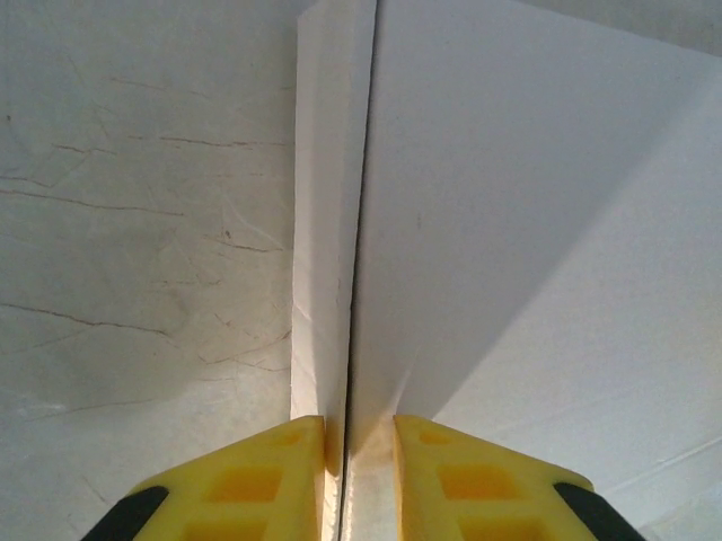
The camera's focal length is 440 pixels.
1. Which is closer to the camera if you compare pixel column 291, row 62 and pixel column 459, row 293? Reply in plain English.
In the comparison between pixel column 291, row 62 and pixel column 459, row 293, the closer to the camera is pixel column 291, row 62.
2. Which is closer to the camera if you compare pixel column 297, row 493 and pixel column 225, row 223? Reply in plain English.
In the comparison between pixel column 297, row 493 and pixel column 225, row 223, the closer to the camera is pixel column 297, row 493.
3. Which is closer to the camera if you compare pixel column 264, row 427 and pixel column 165, row 102? Reply in plain English.
In the comparison between pixel column 264, row 427 and pixel column 165, row 102, the closer to the camera is pixel column 165, row 102.
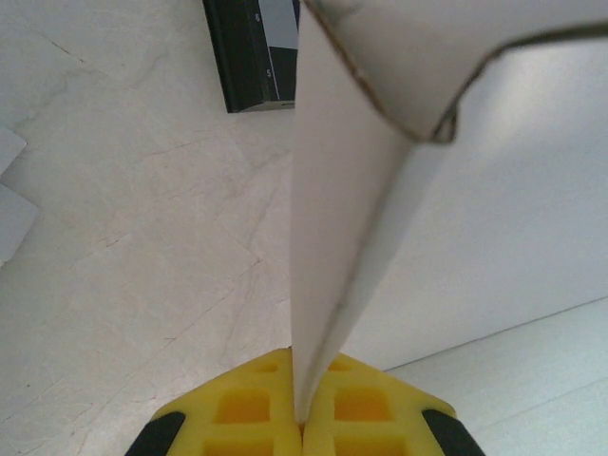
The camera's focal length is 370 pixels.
4. Which is closer to the camera if you compare pixel column 200, row 30 and pixel column 45, row 20? Reply in plain English.
In the comparison between pixel column 200, row 30 and pixel column 45, row 20, the closer to the camera is pixel column 45, row 20.
5. Which is closer to the camera if you compare pixel column 289, row 411 and pixel column 130, row 230? Reply in plain English.
In the comparison between pixel column 289, row 411 and pixel column 130, row 230, the closer to the camera is pixel column 289, row 411.
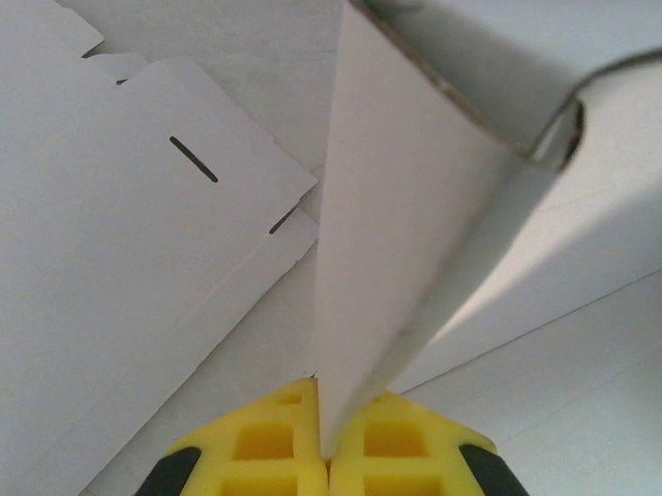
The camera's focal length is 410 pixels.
6. Which is closer to the camera if you compare pixel column 182, row 242 and pixel column 234, row 442? Reply in plain English.
In the comparison between pixel column 182, row 242 and pixel column 234, row 442, the closer to the camera is pixel column 234, row 442.
7. Which is closer to the camera if you compare pixel column 206, row 310 and pixel column 264, row 41? Reply in plain English.
In the comparison between pixel column 206, row 310 and pixel column 264, row 41, the closer to the camera is pixel column 206, row 310.
